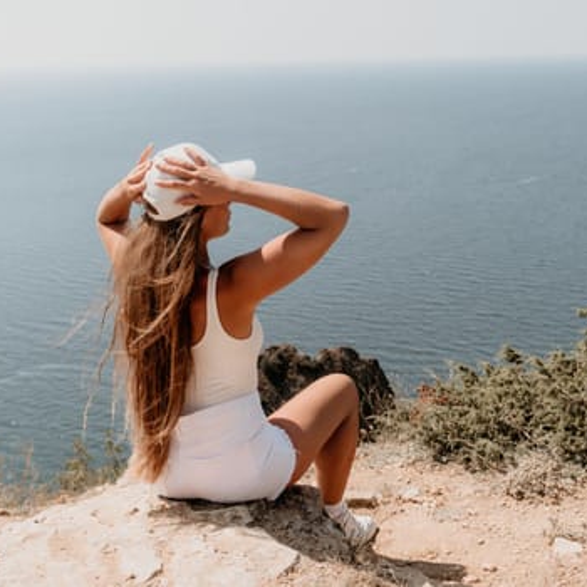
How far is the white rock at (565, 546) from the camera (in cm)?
463.7
